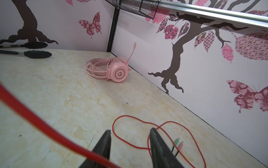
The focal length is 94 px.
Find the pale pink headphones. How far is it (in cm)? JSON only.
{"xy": [114, 71], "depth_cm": 44.4}
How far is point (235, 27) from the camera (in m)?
0.399
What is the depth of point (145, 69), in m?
0.703
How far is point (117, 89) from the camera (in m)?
0.452
